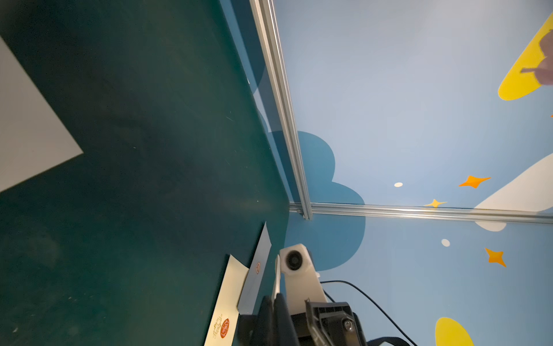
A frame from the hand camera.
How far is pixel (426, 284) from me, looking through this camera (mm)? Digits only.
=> 632
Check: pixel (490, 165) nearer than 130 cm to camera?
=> Yes
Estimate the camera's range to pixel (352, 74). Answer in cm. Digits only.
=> 41.2
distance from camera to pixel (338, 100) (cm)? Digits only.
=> 46.1
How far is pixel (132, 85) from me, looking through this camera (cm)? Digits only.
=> 18.7
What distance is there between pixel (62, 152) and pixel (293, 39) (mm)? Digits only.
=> 392
